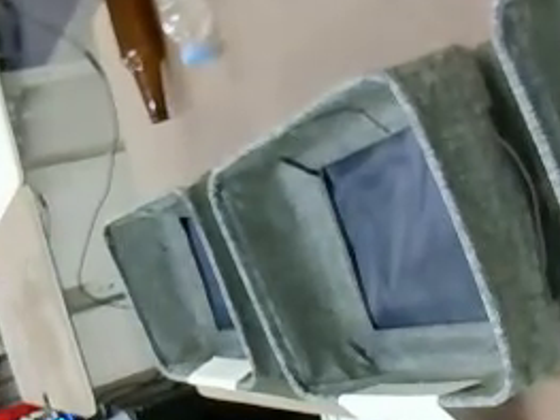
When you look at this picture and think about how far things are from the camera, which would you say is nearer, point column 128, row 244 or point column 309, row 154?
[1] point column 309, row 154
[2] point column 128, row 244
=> 1
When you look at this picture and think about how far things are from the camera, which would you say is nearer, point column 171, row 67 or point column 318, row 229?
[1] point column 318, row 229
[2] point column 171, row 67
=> 1
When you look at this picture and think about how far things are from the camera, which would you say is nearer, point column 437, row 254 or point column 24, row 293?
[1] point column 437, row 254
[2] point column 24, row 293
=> 1
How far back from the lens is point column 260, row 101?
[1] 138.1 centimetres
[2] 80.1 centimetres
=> 2
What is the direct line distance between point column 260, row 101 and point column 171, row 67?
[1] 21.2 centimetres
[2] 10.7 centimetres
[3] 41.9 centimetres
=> 1
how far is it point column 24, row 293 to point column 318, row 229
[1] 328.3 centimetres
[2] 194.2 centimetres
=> 2
